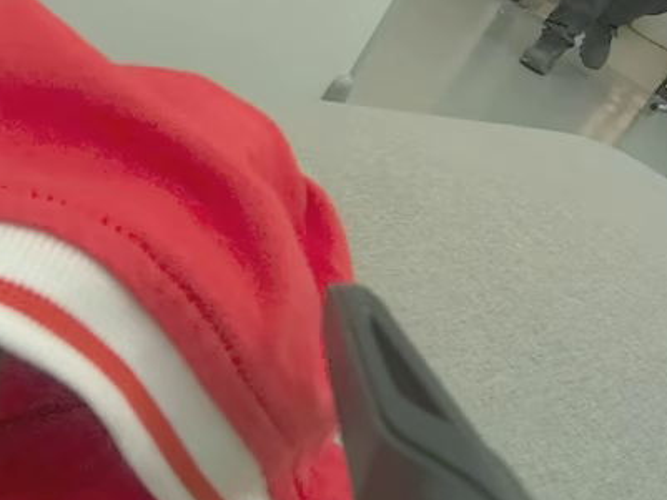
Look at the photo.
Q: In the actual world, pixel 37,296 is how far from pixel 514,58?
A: I'd say 319.1 centimeters.
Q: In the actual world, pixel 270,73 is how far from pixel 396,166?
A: I'd say 52.1 centimeters.
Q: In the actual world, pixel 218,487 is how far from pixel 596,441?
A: I'd say 31.6 centimeters.
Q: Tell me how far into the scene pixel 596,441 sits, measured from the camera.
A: Somewhere near 39.8 centimeters.
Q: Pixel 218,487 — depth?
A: That's 11.4 centimeters.
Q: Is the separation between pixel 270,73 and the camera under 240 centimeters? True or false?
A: True
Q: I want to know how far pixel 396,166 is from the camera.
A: It's about 54.3 centimeters away.
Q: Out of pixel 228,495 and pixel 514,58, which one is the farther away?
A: Probably pixel 514,58.
